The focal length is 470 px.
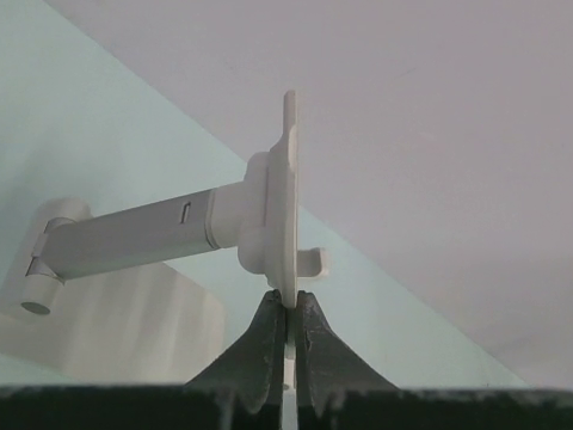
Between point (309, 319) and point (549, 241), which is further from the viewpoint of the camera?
point (549, 241)

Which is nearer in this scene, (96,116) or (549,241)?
(96,116)

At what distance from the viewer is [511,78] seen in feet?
1.13

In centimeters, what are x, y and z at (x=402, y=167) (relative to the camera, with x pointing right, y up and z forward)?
(10.4, 4.2, 41.5)

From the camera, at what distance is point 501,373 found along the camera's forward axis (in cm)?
67.4

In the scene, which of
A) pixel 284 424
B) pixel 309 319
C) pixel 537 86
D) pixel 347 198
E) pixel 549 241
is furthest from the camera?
pixel 549 241

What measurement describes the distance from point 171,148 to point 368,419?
1.122 ft

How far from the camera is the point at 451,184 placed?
426 mm

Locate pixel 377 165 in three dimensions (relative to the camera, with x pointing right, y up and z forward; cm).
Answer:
(8.1, 4.4, 41.4)

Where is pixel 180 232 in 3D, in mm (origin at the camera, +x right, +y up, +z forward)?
(-36, -6, 160)

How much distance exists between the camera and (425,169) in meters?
0.41

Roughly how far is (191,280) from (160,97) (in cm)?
15.1

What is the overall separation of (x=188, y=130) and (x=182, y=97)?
0.03 m

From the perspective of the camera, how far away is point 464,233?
0.47 meters

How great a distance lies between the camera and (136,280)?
28.0cm

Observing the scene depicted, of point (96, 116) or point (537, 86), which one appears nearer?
point (96, 116)

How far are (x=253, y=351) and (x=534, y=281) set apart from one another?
0.53 m

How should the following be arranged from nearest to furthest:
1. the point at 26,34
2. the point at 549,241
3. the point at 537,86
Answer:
the point at 26,34, the point at 537,86, the point at 549,241

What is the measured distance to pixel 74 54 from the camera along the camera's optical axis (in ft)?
1.06

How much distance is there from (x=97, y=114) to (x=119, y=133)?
1.9 centimetres

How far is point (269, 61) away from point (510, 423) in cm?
34.1

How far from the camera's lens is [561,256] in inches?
19.42

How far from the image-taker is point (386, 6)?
12.30 inches
